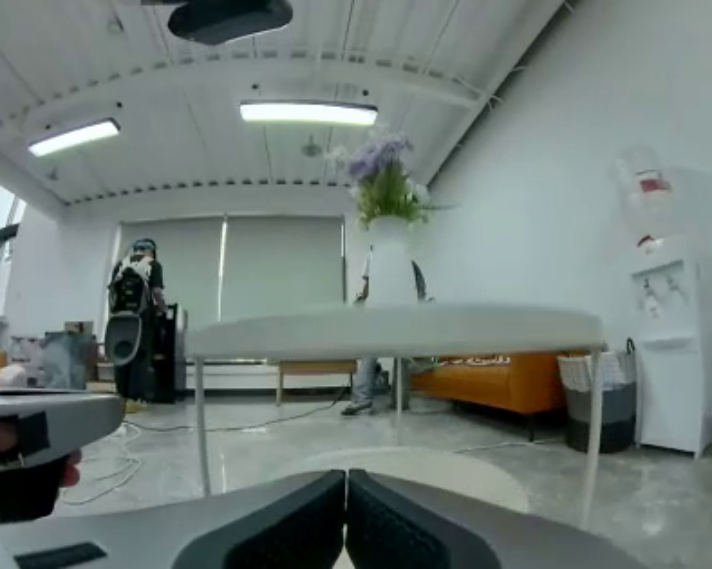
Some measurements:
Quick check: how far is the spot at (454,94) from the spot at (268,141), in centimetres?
202.4 cm or so.
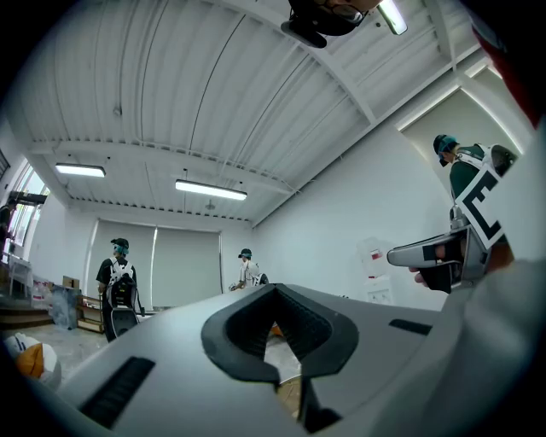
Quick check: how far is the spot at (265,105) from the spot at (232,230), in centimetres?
321.5 cm or so.
